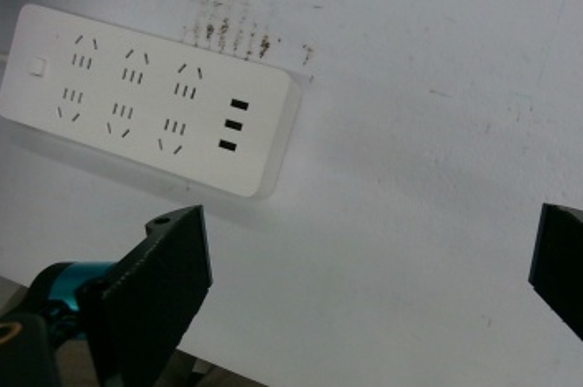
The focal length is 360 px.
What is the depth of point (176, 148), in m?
0.24
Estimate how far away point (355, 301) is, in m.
0.25
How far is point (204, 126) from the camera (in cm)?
23.9
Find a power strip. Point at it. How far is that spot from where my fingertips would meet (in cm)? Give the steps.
Where the fingertips would meet: pixel (359, 218), depth ≈ 11.2 cm
Power strip: pixel (181, 108), depth ≈ 24.2 cm
Forward = object depth - fingertip depth = 24.2 - 11.2 = 13.0 cm
Right of the fingertips ≈ -10.9 cm
Down from the fingertips ≈ -6.7 cm
Total distance = sqrt(forward^2 + right^2 + down^2) = sqrt(13.0^2 + (-10.9)^2 + (-6.7)^2) = 18.2 cm
